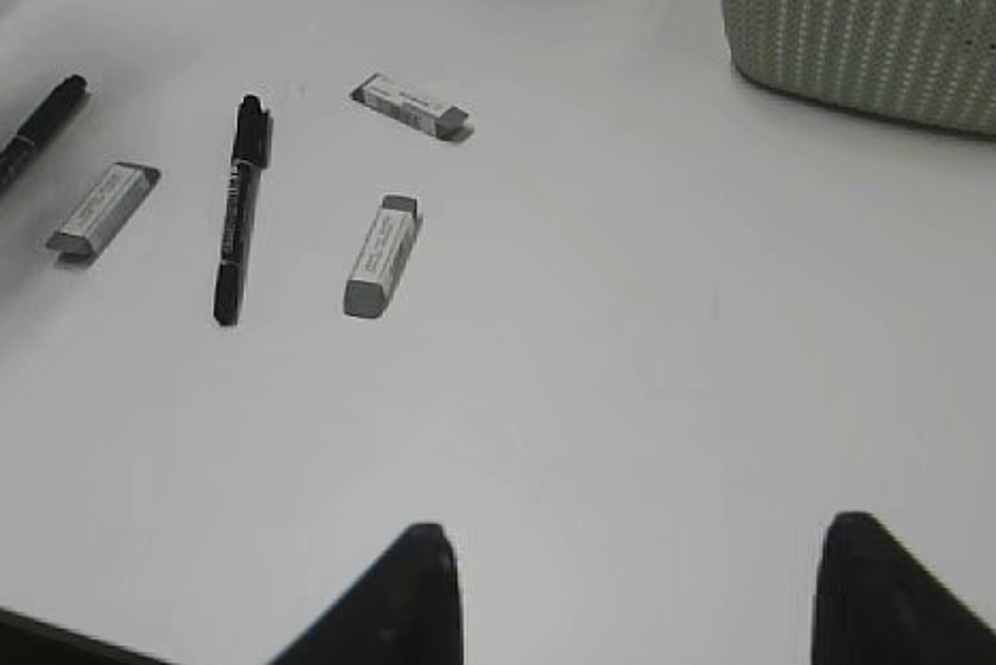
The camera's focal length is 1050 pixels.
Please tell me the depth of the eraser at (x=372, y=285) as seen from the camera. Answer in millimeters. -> 426 millimetres.
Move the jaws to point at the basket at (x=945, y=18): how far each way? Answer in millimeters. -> Right 140 millimetres, up 28 millimetres.
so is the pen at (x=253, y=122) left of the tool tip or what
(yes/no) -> Yes.
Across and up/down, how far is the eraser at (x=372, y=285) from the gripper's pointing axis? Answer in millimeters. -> Left 104 millimetres, down 67 millimetres.
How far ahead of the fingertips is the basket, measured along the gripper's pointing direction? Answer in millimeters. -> 387 millimetres.
